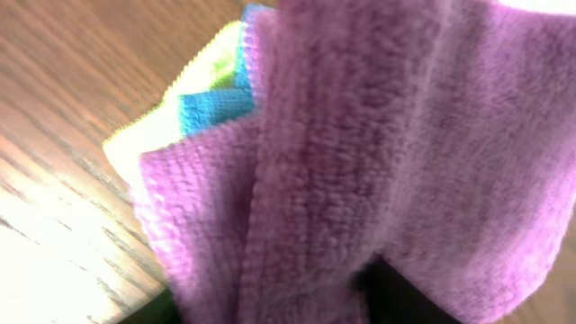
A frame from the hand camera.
**I want to know how far pixel [269, 289] is from the camera. Answer in millimetres.**
68

**Please give distance of pixel [196, 31] from pixel [38, 205]. Answer in millimetres.**
106

**Who is nearer to the camera, pixel [122, 236] or pixel [317, 98]?**
pixel [317, 98]

**Which has the larger depth value, pixel [196, 31] or pixel [454, 236]?**
pixel [196, 31]

